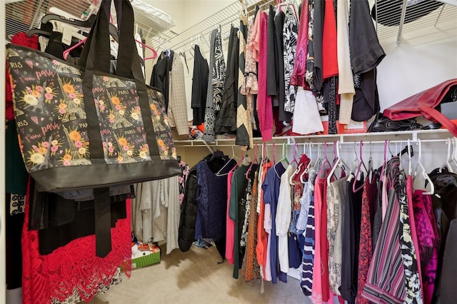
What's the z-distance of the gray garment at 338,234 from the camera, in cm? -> 127.3
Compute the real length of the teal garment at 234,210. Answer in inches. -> 29.0
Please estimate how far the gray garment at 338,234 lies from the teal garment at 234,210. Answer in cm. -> 63.0
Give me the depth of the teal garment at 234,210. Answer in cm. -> 162.6
